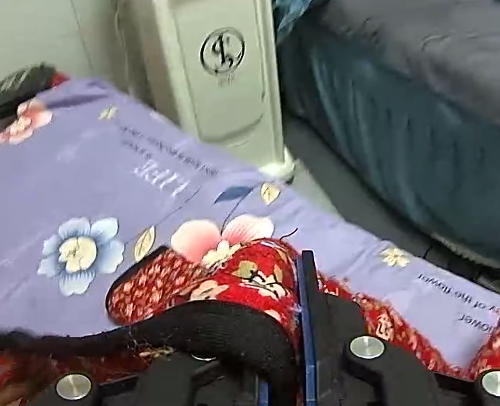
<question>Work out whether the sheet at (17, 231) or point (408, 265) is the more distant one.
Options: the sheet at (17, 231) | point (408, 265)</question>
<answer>the sheet at (17, 231)</answer>
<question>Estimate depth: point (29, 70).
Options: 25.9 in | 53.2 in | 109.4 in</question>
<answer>53.2 in</answer>
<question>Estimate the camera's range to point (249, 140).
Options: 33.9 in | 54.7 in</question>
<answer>54.7 in</answer>
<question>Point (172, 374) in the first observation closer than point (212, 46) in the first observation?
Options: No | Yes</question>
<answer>Yes</answer>
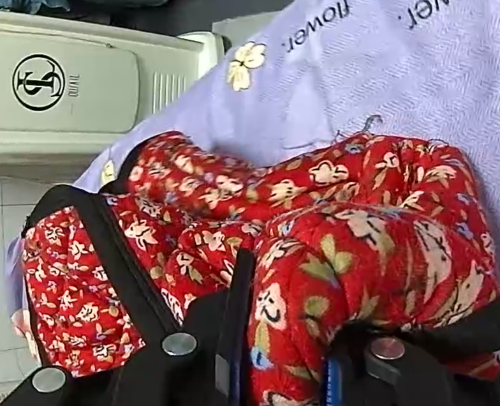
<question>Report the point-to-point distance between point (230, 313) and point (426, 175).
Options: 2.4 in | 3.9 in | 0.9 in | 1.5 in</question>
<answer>3.9 in</answer>
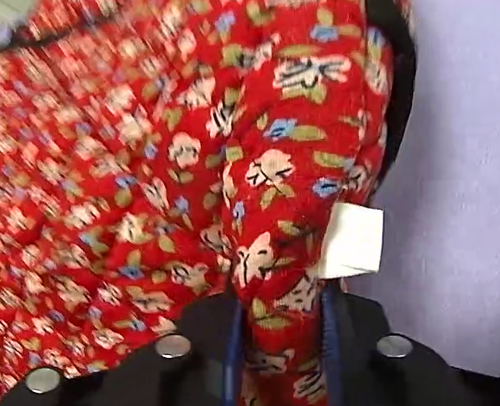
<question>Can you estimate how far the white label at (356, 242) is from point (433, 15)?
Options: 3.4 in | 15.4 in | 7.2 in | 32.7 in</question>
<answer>7.2 in</answer>
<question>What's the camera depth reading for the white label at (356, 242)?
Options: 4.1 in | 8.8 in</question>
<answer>4.1 in</answer>
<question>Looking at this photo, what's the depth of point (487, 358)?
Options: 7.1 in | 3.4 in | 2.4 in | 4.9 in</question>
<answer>7.1 in</answer>
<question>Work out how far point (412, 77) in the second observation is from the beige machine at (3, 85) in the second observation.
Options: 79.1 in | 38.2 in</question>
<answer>38.2 in</answer>
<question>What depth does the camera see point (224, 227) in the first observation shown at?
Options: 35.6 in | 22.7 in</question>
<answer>22.7 in</answer>
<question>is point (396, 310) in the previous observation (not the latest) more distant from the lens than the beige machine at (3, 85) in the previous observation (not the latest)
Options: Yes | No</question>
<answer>No</answer>
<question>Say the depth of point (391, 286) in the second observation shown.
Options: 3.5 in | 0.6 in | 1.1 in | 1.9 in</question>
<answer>3.5 in</answer>
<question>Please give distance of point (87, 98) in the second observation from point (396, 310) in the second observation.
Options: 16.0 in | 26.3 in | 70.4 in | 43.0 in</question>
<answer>43.0 in</answer>
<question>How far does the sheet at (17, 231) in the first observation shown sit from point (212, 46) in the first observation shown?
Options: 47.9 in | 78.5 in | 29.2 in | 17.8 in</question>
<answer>29.2 in</answer>
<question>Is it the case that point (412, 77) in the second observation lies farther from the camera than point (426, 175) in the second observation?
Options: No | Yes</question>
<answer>Yes</answer>
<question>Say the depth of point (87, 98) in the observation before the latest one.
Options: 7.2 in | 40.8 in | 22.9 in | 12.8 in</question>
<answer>40.8 in</answer>
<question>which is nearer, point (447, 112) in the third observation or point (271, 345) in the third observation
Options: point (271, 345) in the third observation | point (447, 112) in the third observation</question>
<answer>point (271, 345) in the third observation</answer>
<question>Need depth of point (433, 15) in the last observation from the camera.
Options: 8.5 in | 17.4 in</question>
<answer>8.5 in</answer>
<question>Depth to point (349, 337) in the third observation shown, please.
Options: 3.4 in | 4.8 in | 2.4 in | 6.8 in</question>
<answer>3.4 in</answer>
